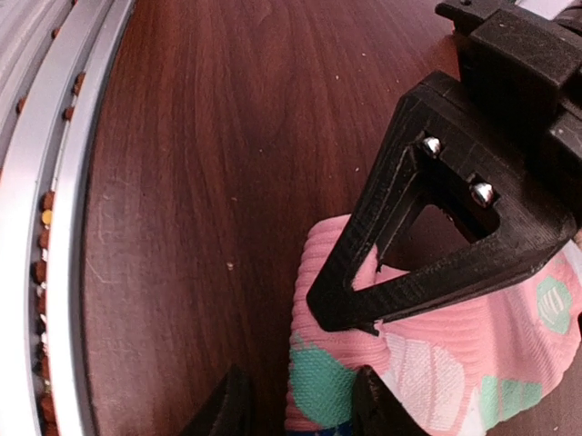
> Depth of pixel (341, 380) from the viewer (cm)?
I'd estimate 8.7 centimeters.
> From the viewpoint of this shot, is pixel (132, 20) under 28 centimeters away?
Yes
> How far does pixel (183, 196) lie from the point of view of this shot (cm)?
Its depth is about 11.8 centimeters.
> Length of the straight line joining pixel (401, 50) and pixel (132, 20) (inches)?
Approximately 8.5 inches.
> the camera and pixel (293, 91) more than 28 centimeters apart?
No
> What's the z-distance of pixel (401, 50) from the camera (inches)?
Around 9.3 inches.
